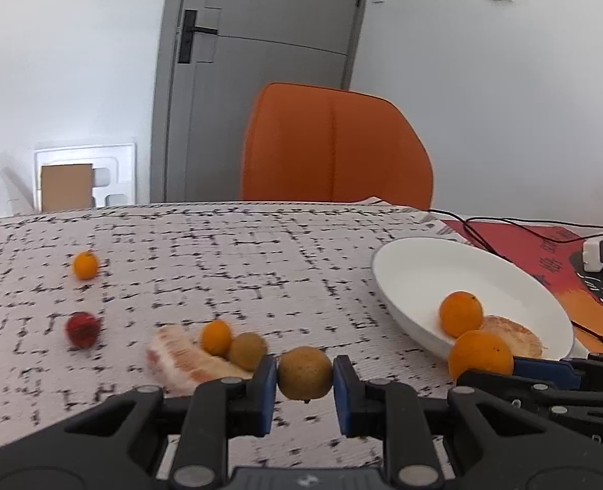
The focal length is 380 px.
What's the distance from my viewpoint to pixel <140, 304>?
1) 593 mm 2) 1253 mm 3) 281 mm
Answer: 3
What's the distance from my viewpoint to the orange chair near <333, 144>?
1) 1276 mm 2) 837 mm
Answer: 2
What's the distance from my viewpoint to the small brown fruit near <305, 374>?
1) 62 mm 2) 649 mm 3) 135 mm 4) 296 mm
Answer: 3
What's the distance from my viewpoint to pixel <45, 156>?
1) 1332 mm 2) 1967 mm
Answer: 1
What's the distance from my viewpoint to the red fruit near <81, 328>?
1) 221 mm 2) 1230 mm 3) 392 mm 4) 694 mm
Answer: 1
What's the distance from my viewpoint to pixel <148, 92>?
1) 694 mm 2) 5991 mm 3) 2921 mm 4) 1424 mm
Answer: 4
